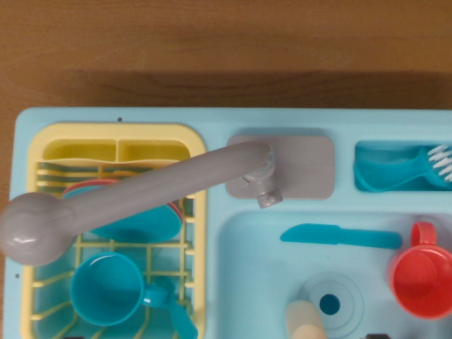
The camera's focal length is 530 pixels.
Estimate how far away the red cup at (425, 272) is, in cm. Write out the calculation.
Actual size ≈ 6.1 cm
Opposite edges: (394, 295), (451, 254)
Size in pixels = √((451 - 394)² + (295 - 254)²) = 70 px
Distance = focal length × actual size / size in pixels = 530 × 6.1 / 70 = 46.2 cm
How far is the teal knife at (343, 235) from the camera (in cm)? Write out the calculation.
Actual size ≈ 10.3 cm
Opposite edges: (285, 231), (402, 239)
Size in pixels = √((402 - 285)² + (239 - 231)²) = 117 px
Distance = focal length × actual size / size in pixels = 530 × 10.3 / 117 = 46.7 cm
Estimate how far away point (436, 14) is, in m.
0.53
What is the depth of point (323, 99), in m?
0.53
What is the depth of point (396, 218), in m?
0.48
